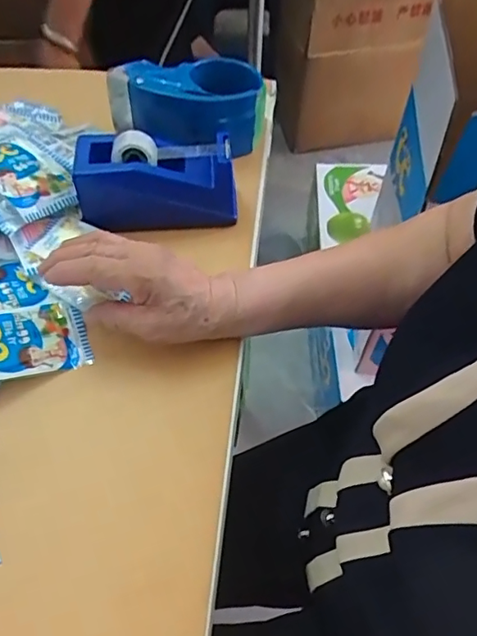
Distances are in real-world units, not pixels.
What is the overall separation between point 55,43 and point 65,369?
82.1 cm

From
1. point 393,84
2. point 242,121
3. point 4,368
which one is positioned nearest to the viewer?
point 4,368

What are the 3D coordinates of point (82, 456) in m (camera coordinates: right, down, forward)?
(-0.129, 0.114, 0.402)

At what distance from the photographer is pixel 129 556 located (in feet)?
1.23

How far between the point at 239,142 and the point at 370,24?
1001 mm

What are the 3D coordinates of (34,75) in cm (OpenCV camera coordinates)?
(-25.1, -28.5, 68.2)

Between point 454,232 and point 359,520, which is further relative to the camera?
point 454,232

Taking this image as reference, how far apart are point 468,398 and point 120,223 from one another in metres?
0.37

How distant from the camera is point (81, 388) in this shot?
426 mm

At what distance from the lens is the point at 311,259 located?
1.538 ft

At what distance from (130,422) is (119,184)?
0.725 feet

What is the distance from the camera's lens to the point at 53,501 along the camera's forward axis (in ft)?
1.26

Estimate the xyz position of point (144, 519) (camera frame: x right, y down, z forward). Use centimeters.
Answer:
(-7.6, 16.2, 38.9)

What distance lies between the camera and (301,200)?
4.900ft

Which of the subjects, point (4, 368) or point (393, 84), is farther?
point (393, 84)

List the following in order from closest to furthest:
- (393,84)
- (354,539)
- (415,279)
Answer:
(354,539) < (415,279) < (393,84)

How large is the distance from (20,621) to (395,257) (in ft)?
1.35

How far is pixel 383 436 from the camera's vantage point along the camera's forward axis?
0.33m

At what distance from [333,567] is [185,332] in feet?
0.73

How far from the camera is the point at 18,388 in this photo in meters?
0.42

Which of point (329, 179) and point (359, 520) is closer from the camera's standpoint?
point (359, 520)

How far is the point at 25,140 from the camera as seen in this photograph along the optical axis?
54.5 centimetres

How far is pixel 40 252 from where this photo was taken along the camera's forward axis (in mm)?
480
